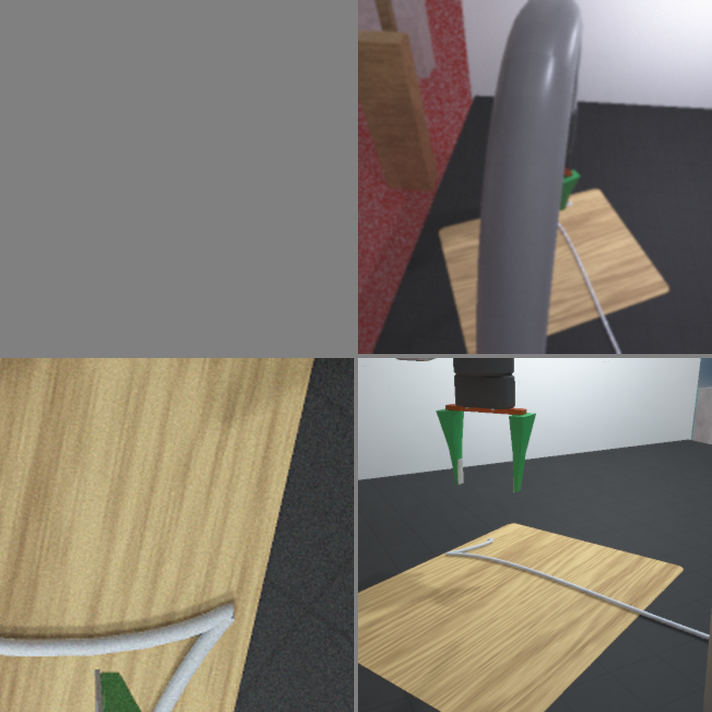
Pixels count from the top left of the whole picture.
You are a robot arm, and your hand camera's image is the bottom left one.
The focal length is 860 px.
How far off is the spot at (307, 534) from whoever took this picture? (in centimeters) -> about 28.9 centimeters
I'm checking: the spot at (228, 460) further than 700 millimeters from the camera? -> no
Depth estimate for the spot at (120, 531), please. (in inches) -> about 11.0 inches
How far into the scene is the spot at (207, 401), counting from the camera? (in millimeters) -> about 273 millimeters
